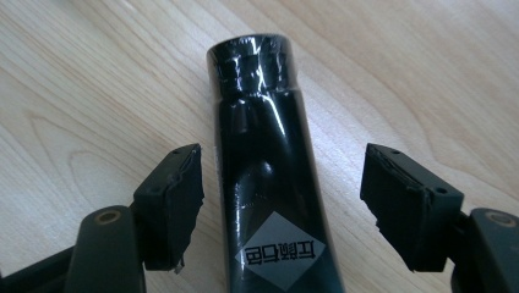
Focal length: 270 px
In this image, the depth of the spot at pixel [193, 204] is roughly 8.6 centimeters.
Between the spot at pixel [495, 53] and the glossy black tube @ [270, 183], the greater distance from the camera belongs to the spot at pixel [495, 53].
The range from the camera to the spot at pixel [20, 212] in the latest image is 13.1 centimeters.
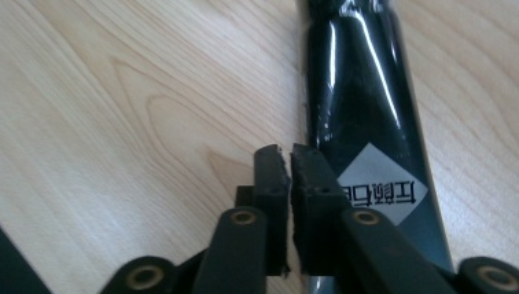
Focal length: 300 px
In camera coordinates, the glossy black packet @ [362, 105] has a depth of 11.1 centimeters.
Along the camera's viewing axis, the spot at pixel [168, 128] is 14.8 centimeters out.
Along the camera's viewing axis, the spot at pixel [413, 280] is 4.9 centimeters out.
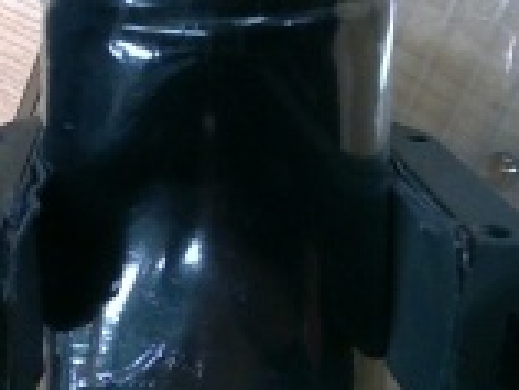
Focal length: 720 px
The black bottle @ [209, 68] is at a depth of 7.3 centimeters.
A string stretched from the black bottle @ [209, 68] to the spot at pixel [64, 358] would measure 3.8 centimeters.
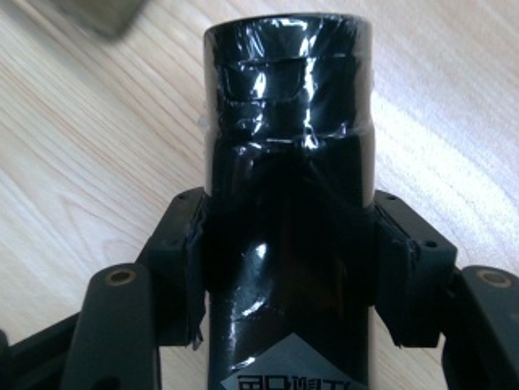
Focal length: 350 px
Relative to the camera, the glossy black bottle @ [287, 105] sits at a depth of 7.1 centimeters.
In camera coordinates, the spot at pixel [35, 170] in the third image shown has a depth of 8.5 centimeters.
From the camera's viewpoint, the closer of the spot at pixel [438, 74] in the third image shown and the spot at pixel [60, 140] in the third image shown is the spot at pixel [60, 140] in the third image shown.
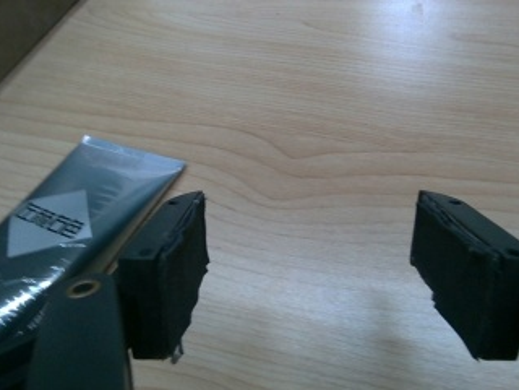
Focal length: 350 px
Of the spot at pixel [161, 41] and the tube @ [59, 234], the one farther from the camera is the spot at pixel [161, 41].
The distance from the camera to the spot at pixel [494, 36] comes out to 19.9 centimeters.
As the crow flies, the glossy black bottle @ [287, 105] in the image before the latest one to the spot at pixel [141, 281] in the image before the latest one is 4.5 centimeters.
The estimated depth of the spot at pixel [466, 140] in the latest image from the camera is 16.5 centimeters.
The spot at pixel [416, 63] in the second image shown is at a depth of 13.9 centimeters.
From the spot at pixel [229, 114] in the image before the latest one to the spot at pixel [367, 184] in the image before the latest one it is 3.5 centimeters.
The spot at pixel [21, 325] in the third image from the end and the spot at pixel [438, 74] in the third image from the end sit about 12.9 centimeters from each other.
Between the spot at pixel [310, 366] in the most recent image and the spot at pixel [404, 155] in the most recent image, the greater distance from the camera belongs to the spot at pixel [404, 155] in the most recent image.
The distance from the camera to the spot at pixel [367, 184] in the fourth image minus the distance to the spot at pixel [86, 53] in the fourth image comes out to -8.4 centimeters.
